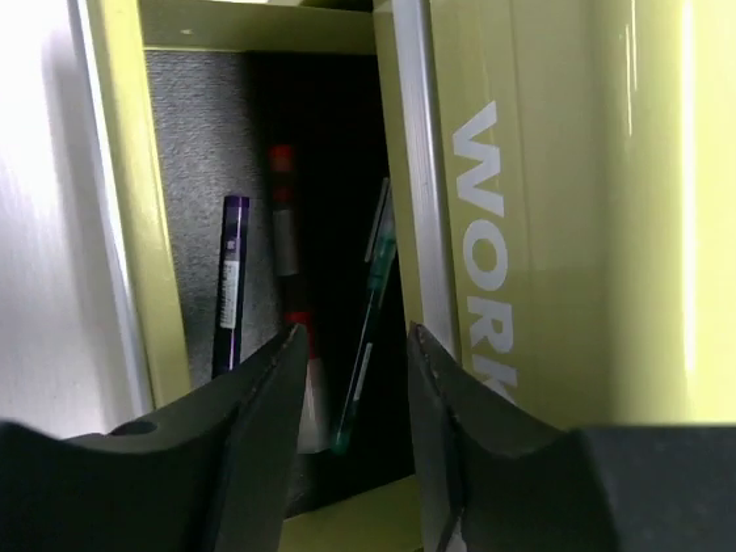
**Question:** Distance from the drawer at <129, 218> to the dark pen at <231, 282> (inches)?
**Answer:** ~3.3 in

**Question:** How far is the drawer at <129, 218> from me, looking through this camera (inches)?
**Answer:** ~6.5 in

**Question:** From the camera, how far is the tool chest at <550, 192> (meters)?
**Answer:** ~0.104 m

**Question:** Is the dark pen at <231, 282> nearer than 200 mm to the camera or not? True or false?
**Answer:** false

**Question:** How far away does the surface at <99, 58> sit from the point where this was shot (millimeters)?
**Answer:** ~156 mm

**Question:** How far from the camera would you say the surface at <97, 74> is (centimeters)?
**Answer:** ~15.8 cm

